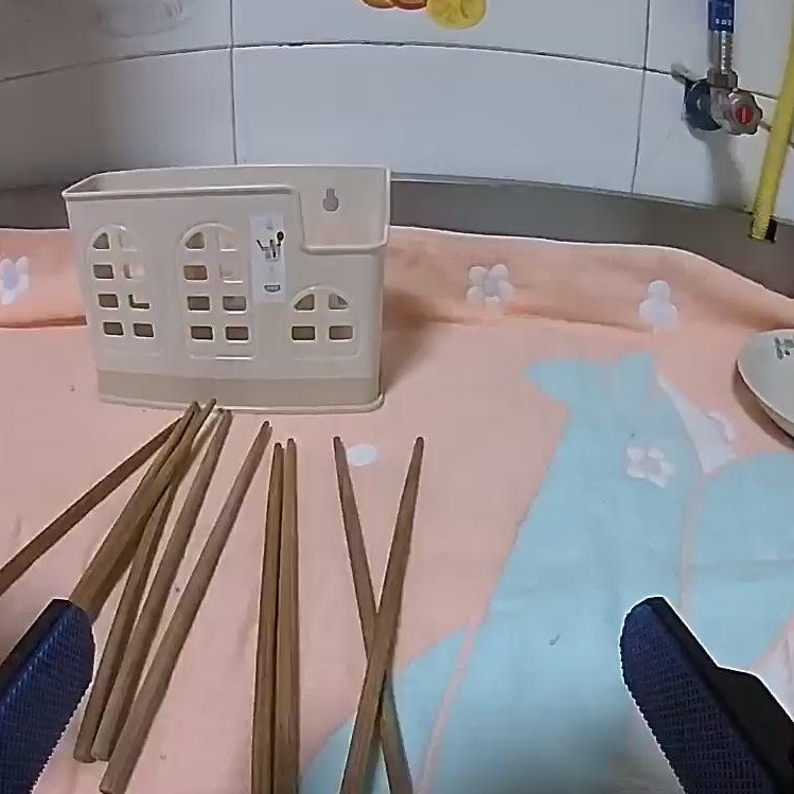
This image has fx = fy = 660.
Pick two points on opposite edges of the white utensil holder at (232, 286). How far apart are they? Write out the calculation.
True size ≈ 15.4 cm
Edge pixels: (226, 166), (226, 406)
Apparent size = 406 - 166 = 240 px
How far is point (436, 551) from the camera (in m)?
0.305
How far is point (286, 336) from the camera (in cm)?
38.3
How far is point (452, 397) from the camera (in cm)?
42.9
